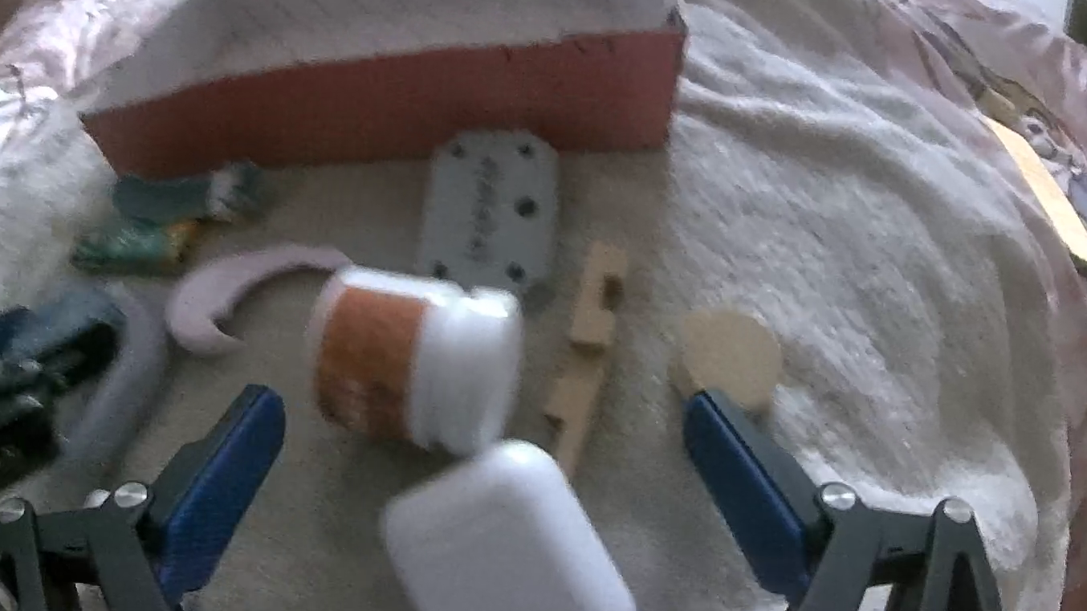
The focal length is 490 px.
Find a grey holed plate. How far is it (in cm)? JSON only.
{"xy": [490, 208], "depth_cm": 15.8}
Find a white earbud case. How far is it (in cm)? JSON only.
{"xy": [510, 569], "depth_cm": 7.8}
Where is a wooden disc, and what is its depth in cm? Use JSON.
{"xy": [726, 356], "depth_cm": 12.3}
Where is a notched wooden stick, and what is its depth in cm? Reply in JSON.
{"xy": [586, 344], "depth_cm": 13.2}
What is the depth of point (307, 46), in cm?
28.0
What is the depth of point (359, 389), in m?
0.101
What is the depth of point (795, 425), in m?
0.109
